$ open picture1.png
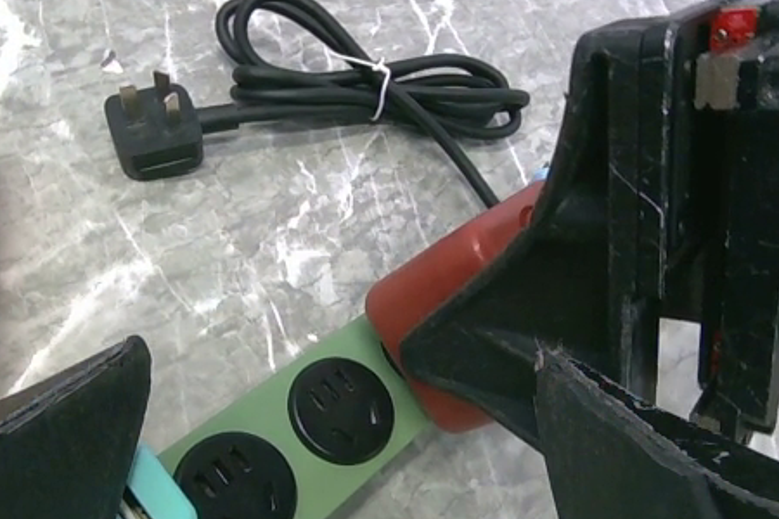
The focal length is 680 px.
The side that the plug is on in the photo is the left.
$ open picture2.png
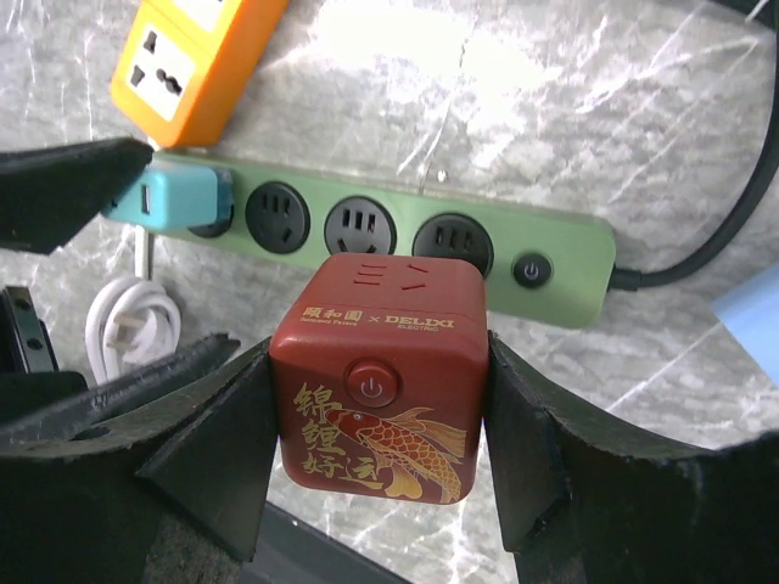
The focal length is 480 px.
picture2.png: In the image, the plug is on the left.
